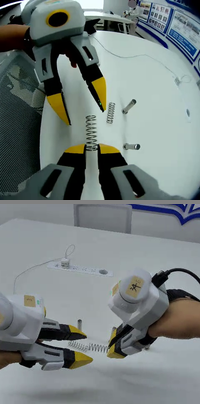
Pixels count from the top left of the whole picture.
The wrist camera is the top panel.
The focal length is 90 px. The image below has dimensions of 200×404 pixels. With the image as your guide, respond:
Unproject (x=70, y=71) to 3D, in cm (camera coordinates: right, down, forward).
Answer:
(-10.0, -9.8, 28.2)

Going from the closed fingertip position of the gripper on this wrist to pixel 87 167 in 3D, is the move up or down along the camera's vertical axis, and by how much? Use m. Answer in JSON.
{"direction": "down", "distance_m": 0.086}

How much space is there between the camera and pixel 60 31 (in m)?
0.08

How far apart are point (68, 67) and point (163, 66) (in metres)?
0.50

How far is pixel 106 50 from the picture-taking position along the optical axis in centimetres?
37.0

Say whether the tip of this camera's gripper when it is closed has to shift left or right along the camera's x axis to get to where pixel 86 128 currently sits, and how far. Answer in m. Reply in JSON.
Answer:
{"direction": "left", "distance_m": 0.024}

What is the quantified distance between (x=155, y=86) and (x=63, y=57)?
0.39 meters

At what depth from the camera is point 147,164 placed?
0.16 meters

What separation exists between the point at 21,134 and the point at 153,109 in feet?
1.32

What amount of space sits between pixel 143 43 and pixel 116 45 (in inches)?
11.90

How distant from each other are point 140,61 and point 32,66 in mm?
442

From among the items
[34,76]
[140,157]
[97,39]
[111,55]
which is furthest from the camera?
[97,39]

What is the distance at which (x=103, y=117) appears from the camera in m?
0.22

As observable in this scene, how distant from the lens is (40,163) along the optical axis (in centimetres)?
13.9

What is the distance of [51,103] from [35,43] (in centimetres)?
9.2

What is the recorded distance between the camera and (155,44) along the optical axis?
1.884 feet

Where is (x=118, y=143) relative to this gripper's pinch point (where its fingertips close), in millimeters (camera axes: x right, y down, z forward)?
(54, 37, 66)

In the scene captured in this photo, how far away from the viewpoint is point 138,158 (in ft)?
0.57

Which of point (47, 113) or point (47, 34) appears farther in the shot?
point (47, 113)

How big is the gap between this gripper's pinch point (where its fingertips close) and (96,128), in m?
0.08

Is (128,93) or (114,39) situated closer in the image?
(128,93)

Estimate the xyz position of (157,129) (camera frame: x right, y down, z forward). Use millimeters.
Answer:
(176, 85, 214)

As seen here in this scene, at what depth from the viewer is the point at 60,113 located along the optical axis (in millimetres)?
106

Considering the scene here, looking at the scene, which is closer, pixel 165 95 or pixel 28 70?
pixel 28 70

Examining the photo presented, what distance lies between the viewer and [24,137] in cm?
16.4

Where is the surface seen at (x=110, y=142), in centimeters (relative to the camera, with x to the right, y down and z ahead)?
(2.6, 10.0, 18.9)

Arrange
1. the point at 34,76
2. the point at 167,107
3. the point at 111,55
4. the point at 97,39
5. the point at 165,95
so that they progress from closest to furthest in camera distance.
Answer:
the point at 34,76 < the point at 167,107 < the point at 165,95 < the point at 111,55 < the point at 97,39
